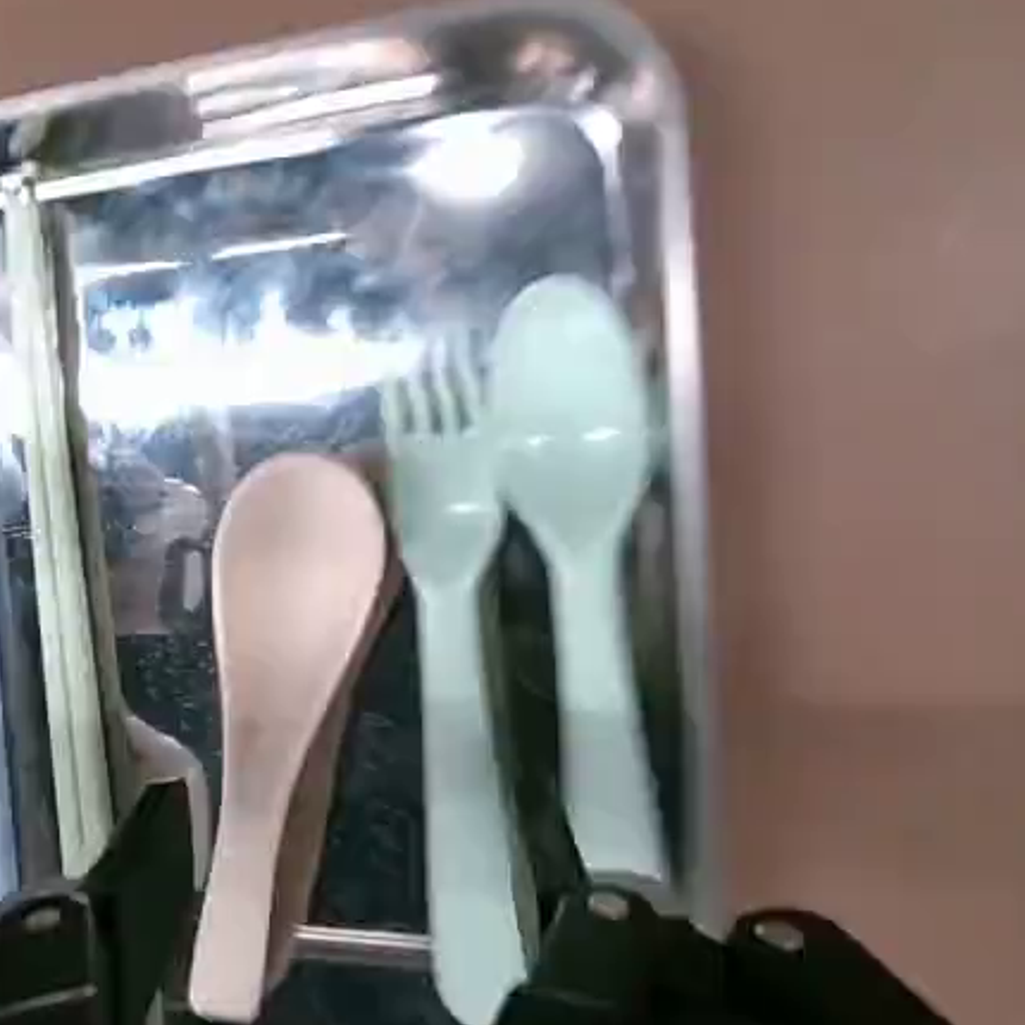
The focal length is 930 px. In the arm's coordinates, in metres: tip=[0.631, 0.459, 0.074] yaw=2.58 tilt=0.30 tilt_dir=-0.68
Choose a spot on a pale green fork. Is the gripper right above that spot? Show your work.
Pale green fork: pixel (458, 721)
Going straight down, the gripper lands at: (441, 708)
Error right in the picture ≈ 0.004 m
Error up in the picture ≈ -0.004 m
Picture right, in the arm's axes = (cos(yaw), sin(yaw)) = (cos(2.58), sin(2.58)) = (-0.846, 0.533)
Picture up, in the arm's axes = (-sin(yaw), cos(yaw)) = (-0.533, -0.846)
Move = error right * picture right + error up * picture up = 0.004 * (-0.846, 0.533) + (-0.004) * (-0.533, -0.846) = (-0.001, 0.006) m
Goal = tip + move = (0.631, 0.459) + (-0.001, 0.006) = (0.630, 0.465) m
Distance to move = sqrt((-0.001)^2 + 0.006^2) = 0.006 m
Lined up (within 0.02 m)? 0.006 < 0.02, so yes
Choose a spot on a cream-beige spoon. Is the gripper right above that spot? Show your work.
Cream-beige spoon: pixel (284, 604)
Going straight down, the gripper lands at: (441, 708)
Error right in the picture ≈ -0.027 m
Error up in the picture ≈ 0.027 m
Picture right, in the arm's axes = (cos(yaw), sin(yaw)) = (cos(2.58), sin(2.58)) = (-0.846, 0.533)
Picture up, in the arm's axes = (-sin(yaw), cos(yaw)) = (-0.533, -0.846)
Move = error right * picture right + error up * picture up = -0.027 * (-0.846, 0.533) + 0.027 * (-0.533, -0.846) = (0.008, -0.037) m
Goal = tip + move = (0.631, 0.459) + (0.008, -0.037) = (0.639, 0.422) m
Distance to move = sqrt(0.008^2 + (-0.037)^2) = 0.038 m
Lined up (within 0.02 m)? 0.038 >= 0.02, so no
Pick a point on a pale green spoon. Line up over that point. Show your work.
Pale green spoon: pixel (582, 530)
Going straight down, the gripper lands at: (441, 708)
Error right in the picture ≈ 0.031 m
Error up in the picture ≈ 0.041 m
Picture right, in the arm's axes = (cos(yaw), sin(yaw)) = (cos(2.58), sin(2.58)) = (-0.846, 0.533)
Picture up, in the arm's axes = (-sin(yaw), cos(yaw)) = (-0.533, -0.846)
Move = error right * picture right + error up * picture up = 0.031 * (-0.846, 0.533) + 0.041 * (-0.533, -0.846) = (-0.048, -0.018) m
Goal = tip + move = (0.631, 0.459) + (-0.048, -0.018) = (0.583, 0.441) m
Distance to move = sqrt((-0.048)^2 + (-0.018)^2) = 0.051 m
Lined up before moving (within 0.02 m)? 0.051 >= 0.02, so no
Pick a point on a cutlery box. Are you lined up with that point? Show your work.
Cutlery box: pixel (678, 530)
Going straight down, the gripper lands at: (441, 708)
Error right in the picture ≈ 0.051 m
Error up in the picture ≈ 0.041 m
Picture right, in the arm's axes = (cos(yaw), sin(yaw)) = (cos(2.58), sin(2.58)) = (-0.846, 0.533)
Picture up, in the arm's axes = (-sin(yaw), cos(yaw)) = (-0.533, -0.846)
Move = error right * picture right + error up * picture up = 0.051 * (-0.846, 0.533) + 0.041 * (-0.533, -0.846) = (-0.065, -0.008) m
Goal = tip + move = (0.631, 0.459) + (-0.065, -0.008) = (0.566, 0.451) m
Distance to move = sqrt((-0.065)^2 + (-0.008)^2) = 0.065 m
Lined up (within 0.02 m)? 0.065 >= 0.02, so no
